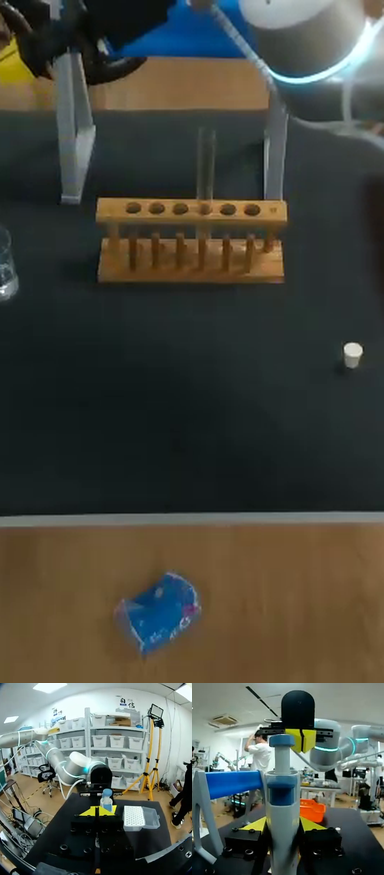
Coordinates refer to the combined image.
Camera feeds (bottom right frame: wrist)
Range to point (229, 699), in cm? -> 234.2 centimetres
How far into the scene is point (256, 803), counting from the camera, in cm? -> 313.6 centimetres
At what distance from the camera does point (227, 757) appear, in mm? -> 5597 millimetres
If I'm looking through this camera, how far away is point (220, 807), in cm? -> 269.0 centimetres
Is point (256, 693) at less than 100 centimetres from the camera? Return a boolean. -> false
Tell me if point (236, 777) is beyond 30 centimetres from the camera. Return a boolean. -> true
